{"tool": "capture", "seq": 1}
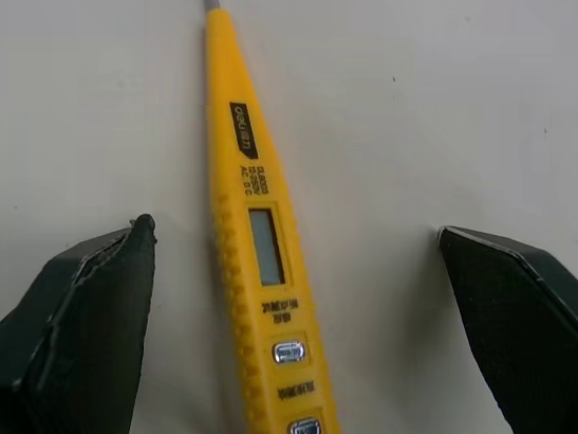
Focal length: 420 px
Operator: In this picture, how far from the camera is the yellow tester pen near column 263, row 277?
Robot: Around 8.7 centimetres.
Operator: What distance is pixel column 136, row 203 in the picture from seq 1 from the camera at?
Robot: Around 10.1 centimetres.
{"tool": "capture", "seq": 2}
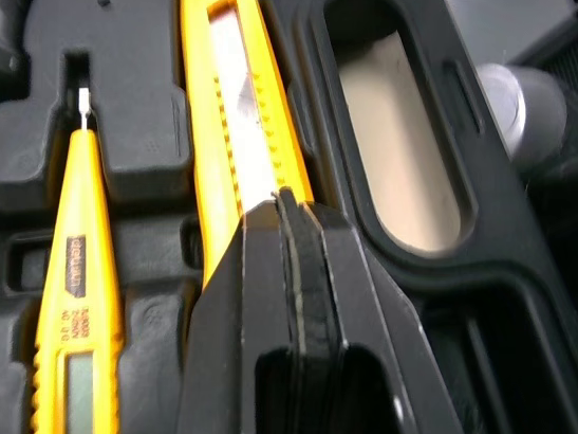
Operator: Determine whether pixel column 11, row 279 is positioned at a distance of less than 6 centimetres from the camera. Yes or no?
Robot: No.
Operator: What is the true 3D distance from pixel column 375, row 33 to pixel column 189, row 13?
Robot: Around 6.0 centimetres.
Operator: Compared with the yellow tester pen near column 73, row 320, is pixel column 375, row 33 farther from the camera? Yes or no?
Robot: Yes.
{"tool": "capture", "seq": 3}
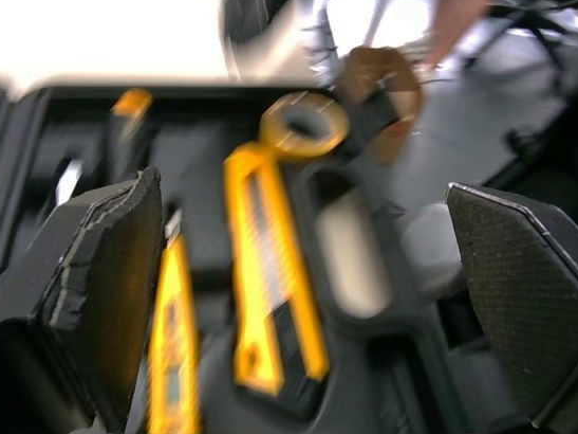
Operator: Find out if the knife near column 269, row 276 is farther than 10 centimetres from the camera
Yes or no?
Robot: Yes.
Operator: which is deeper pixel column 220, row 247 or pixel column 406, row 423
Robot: Pixel column 220, row 247.
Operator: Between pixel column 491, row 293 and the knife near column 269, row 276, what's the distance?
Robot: Around 13.2 centimetres.
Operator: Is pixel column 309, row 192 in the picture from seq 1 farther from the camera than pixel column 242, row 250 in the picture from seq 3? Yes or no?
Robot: No.
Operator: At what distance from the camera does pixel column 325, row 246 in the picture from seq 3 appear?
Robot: Around 22.1 centimetres.
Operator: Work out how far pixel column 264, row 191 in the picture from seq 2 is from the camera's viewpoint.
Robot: Around 9.9 centimetres.
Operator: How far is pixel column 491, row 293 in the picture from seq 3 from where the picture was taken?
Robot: Around 8.2 centimetres.
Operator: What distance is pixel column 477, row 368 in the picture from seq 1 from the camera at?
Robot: Around 9.6 centimetres.
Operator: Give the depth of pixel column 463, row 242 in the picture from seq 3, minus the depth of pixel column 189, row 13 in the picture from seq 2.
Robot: -2.6 centimetres.
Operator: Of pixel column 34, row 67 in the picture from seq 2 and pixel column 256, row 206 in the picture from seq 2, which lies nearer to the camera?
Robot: Pixel column 256, row 206 in the picture from seq 2.
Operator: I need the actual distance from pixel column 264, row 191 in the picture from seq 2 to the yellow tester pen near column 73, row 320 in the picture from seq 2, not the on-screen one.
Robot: Around 5.0 centimetres.
